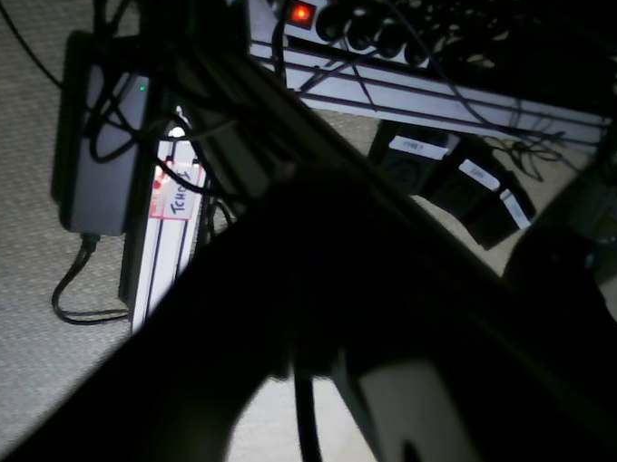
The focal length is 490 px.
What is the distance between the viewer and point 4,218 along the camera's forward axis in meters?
0.654

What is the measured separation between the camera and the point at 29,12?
0.571 m

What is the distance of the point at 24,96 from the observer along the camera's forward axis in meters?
0.599

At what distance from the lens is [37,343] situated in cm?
75.4

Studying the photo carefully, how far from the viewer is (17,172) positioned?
63.4cm
